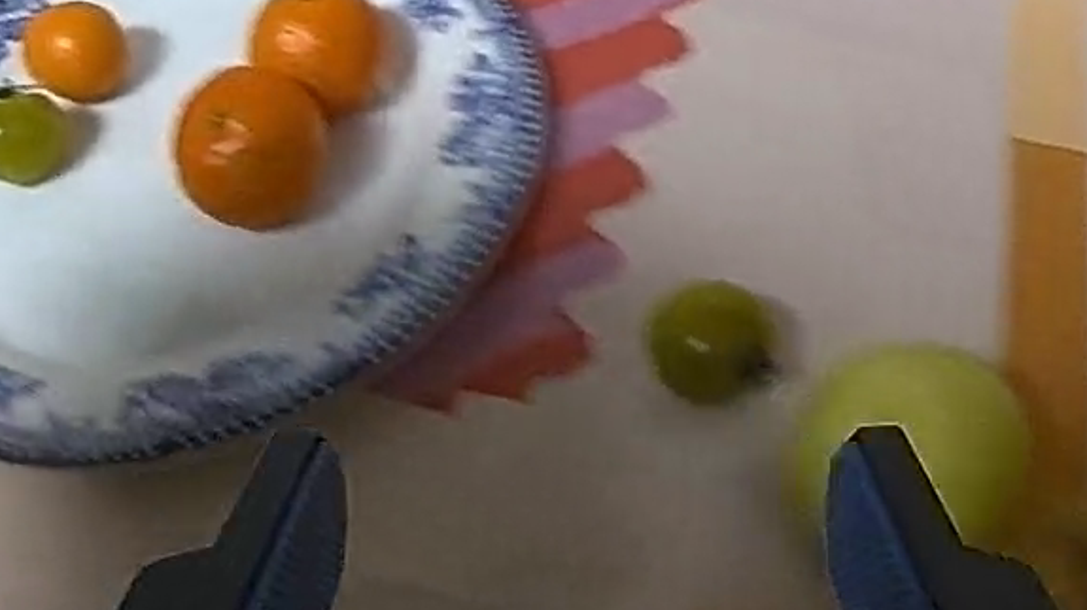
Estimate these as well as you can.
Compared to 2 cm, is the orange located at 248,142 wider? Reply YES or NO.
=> YES
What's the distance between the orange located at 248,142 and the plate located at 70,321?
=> 6.9 cm
